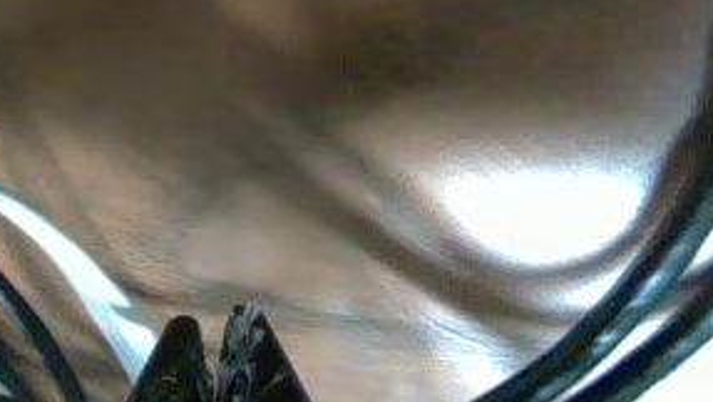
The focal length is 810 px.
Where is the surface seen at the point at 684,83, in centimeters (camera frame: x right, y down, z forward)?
(3.4, -1.3, 9.3)

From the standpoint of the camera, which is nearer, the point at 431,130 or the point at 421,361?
the point at 431,130

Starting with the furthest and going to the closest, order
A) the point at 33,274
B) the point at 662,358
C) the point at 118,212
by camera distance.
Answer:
the point at 33,274 → the point at 118,212 → the point at 662,358

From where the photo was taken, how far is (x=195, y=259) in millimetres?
141

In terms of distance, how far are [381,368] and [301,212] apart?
1.15 inches

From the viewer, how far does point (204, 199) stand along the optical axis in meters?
0.133

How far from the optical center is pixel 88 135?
0.136 metres

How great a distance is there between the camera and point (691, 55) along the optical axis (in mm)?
91

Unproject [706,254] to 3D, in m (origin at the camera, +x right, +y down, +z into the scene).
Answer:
(0.039, 0.005, 0.102)

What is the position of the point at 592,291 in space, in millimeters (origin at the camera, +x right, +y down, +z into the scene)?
(29, 11, 112)

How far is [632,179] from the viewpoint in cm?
10.1

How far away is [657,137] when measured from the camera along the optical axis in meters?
0.097

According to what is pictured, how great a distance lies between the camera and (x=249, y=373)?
0.265 ft

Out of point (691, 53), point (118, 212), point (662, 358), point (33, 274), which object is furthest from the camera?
point (33, 274)

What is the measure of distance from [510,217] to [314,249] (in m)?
0.032

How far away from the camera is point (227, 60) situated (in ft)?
0.379

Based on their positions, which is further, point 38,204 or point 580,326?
point 38,204

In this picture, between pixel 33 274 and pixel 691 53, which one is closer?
pixel 691 53

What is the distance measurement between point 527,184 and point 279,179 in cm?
3.7

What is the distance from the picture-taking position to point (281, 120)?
11.7cm

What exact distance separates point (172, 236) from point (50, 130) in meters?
0.030

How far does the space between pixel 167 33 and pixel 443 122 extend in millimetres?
43

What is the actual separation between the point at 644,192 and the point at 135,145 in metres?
0.077
